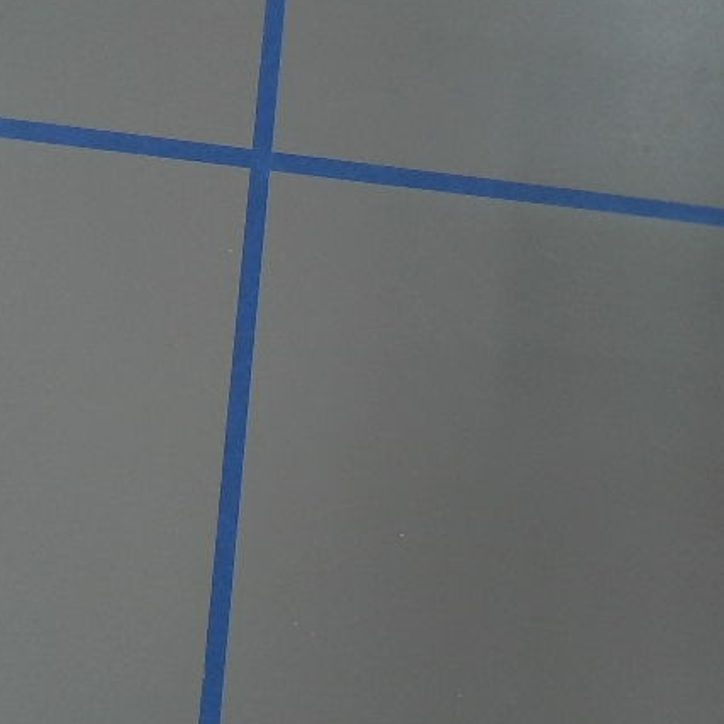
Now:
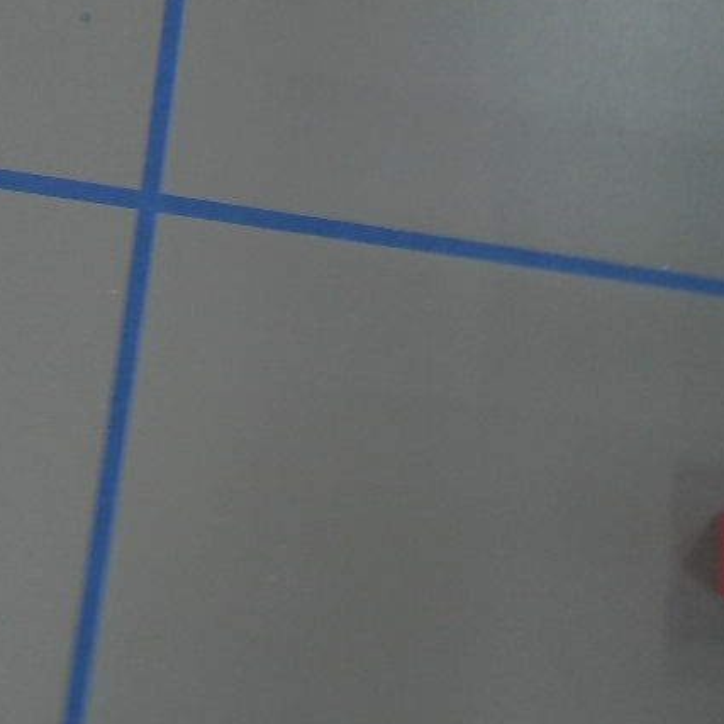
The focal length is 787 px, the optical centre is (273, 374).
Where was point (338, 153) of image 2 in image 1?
[450, 106]
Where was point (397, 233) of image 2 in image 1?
[512, 185]
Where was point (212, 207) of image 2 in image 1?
[324, 164]
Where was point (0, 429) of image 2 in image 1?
[122, 390]
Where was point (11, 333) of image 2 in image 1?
[129, 294]
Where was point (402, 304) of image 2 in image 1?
[519, 258]
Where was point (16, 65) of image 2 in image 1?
[127, 28]
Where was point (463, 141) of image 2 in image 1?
[578, 90]
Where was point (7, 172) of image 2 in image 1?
[122, 135]
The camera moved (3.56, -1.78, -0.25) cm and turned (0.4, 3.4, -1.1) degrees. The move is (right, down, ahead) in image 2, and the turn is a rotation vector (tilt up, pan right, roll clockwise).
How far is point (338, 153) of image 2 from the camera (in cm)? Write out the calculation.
In image 1: (450, 106)
Lens distortion: small
Corrected for the turn = (450, 106) rotated by (-0.4, -3.4, 1.1) degrees = (406, 118)
Disparity in x = 406 - 338 = 68 px
Pixels from centre = 406 - 273 = 133 px
Depth = (focal length * move right - pixels from centre * move ahead) / disparity = (787 * 3.56 - 133 * (-0.25)) / 68 = (2801.72 - (-33.25)) / 68 = 2834.97 / 68 = 41.7 cm
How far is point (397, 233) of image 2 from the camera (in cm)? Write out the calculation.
In image 1: (512, 185)
Lens distortion: small
Corrected for the turn = (512, 185) rotated by (-0.4, -3.4, 1.1) degrees = (465, 198)
Disparity in x = 465 - 397 = 68 px
Pixels from centre = 465 - 273 = 192 px
Depth = (focal length * move right - pixels from centre * move ahead) / disparity = (787 * 3.56 - 192 * (-0.25)) / 68 = (2801.72 - (-48)) / 68 = 2849.72 / 68 = 41.9 cm
